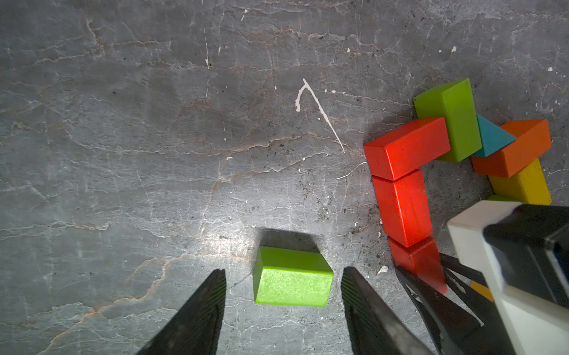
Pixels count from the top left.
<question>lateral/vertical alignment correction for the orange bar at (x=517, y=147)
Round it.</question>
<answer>The move is 22 centimeters right and 2 centimeters up.</answer>
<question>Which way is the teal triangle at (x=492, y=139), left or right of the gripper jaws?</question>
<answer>Confirmed: right.</answer>
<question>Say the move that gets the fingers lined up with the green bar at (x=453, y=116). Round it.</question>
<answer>Just 14 centimeters right and 5 centimeters up.</answer>
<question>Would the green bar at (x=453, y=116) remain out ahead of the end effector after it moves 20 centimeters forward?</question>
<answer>No</answer>
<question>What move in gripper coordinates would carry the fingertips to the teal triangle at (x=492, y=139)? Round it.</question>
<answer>In the end effector's own frame, reaching the teal triangle at (x=492, y=139) takes a move of 19 centimeters right, 3 centimeters up and 11 centimeters forward.</answer>
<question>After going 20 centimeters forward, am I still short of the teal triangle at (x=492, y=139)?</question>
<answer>No</answer>
